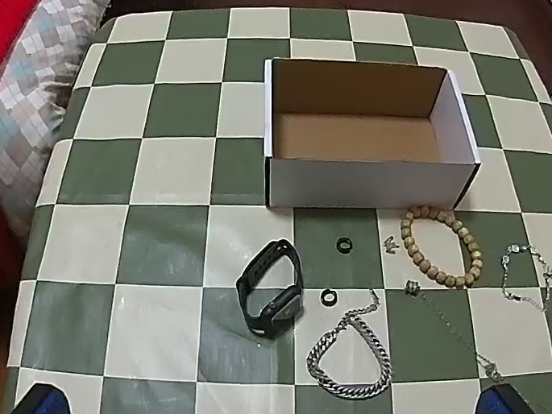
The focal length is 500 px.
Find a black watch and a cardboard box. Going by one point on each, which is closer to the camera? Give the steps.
Black watch: at (276, 316), depth ≈ 38.7 cm
Cardboard box: at (357, 134), depth ≈ 48.0 cm
Compare the depths: 38.7 < 48.0
Answer: black watch
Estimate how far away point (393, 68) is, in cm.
43.8
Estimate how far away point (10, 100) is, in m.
0.485
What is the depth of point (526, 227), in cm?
43.3
